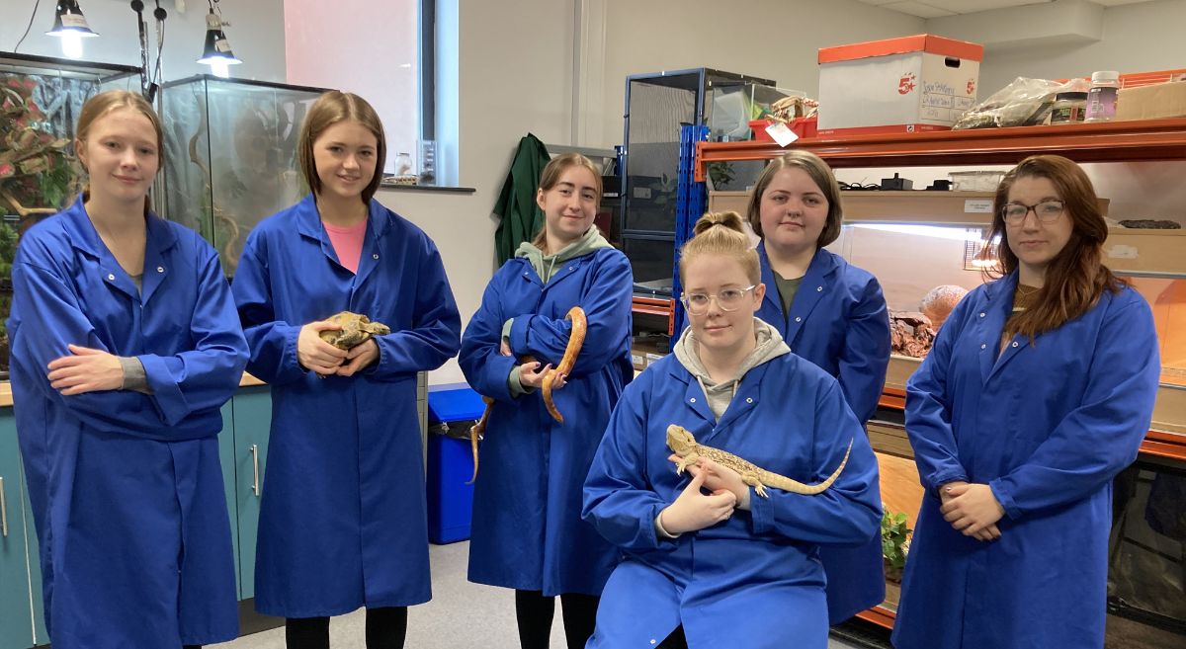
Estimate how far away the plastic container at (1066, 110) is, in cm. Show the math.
Opposite edges: (1051, 108), (1085, 107)
True size ≈ 10.5 cm
Size in pixels = √((1085 - 1051)² + (108 - 107)²) = 34 px
Focal length ≈ 840 px
Depth = focal length × true size / size in pixels = 840 × 10.5 / 34 = 259.4 cm
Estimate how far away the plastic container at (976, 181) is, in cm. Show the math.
Opposite edges: (948, 173), (1005, 173)
True size ≈ 20.7 cm
Size in pixels = 1005 - 948 = 57 px
Depth = focal length × true size / size in pixels = 840 × 20.7 / 57 = 305.1 cm
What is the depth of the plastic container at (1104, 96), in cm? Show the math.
Opposite edges: (1106, 70), (1099, 121)
True size ≈ 14.9 cm
Size in pixels = √((1106 - 1099)² + (121 - 70)²) = 51 px
Depth = focal length × true size / size in pixels = 840 × 14.9 / 51 = 245.4 cm
